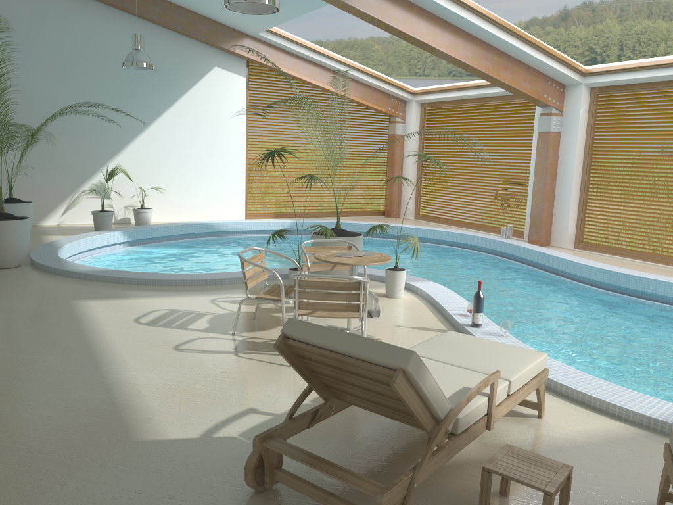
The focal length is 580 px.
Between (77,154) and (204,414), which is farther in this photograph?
(77,154)

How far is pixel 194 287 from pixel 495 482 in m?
4.75

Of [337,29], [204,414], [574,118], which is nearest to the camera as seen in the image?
[204,414]

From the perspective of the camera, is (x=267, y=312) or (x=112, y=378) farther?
(x=267, y=312)

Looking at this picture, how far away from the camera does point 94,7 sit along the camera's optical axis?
11.5 m

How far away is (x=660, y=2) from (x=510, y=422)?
54.8ft

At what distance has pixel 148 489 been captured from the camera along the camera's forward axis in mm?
2812

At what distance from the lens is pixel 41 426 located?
11.2ft

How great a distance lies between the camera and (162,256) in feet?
33.6

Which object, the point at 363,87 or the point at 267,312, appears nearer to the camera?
the point at 267,312

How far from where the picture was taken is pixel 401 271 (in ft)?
22.1

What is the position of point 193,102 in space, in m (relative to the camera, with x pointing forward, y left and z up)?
(12.80, 3.14, 3.30)

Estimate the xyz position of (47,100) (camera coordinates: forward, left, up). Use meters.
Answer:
(11.39, 5.65, 2.96)

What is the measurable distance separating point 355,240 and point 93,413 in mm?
4076

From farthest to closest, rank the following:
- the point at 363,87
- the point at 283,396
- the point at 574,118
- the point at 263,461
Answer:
the point at 363,87, the point at 574,118, the point at 283,396, the point at 263,461

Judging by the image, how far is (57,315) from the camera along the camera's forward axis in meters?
5.62

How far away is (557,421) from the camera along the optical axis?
3704mm

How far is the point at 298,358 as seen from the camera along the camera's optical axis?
2.78 meters

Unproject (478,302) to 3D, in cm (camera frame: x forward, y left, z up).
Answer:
(539, -132, -46)

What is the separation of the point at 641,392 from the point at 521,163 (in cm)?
842

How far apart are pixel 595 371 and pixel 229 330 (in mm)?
3389

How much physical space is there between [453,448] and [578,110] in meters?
9.60

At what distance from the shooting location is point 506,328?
515cm
